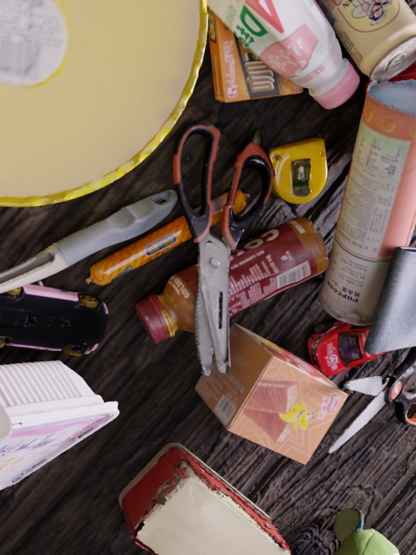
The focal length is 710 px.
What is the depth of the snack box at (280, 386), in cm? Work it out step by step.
Edges: (199, 377), (317, 448)
True size ≈ 12.8 cm
Size in the image = sqrt((317 - 199)^2 + (448 - 377)^2) = 138 px
Distance from the camera = focal length * true size / size in the image = 710 * 12.8 / 138 = 65.9 cm
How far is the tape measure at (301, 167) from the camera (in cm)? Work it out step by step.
Edges: (299, 141), (298, 204)
True size ≈ 5.8 cm
Size in the image = sqrt((299 - 298)^2 + (204 - 141)^2) = 63 px
Distance from the camera = focal length * true size / size in the image = 710 * 5.8 / 63 = 65.4 cm
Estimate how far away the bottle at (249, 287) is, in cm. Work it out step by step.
Edges: (141, 324), (323, 239)
True size ≈ 18.0 cm
Size in the image = sqrt((323 - 141)^2 + (324 - 239)^2) = 201 px
Distance from the camera = focal length * true size / size in the image = 710 * 18.0 / 201 = 63.6 cm
